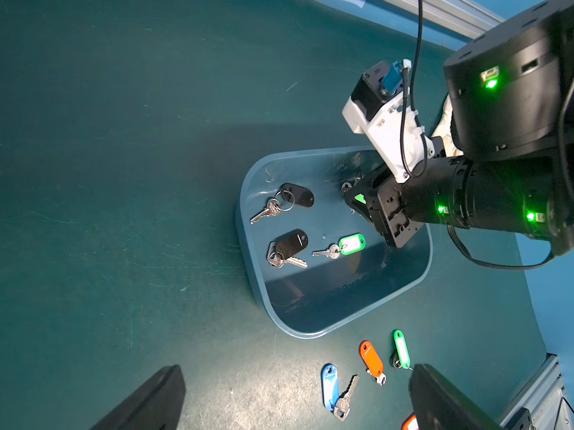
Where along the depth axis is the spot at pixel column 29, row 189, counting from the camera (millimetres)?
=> approx. 201 millimetres
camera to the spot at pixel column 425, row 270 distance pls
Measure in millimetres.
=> approx. 296 millimetres
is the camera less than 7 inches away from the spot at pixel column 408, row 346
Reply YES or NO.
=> NO
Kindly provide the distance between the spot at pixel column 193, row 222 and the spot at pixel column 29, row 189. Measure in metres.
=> approx. 0.122 metres
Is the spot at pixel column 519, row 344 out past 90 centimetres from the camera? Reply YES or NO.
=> NO
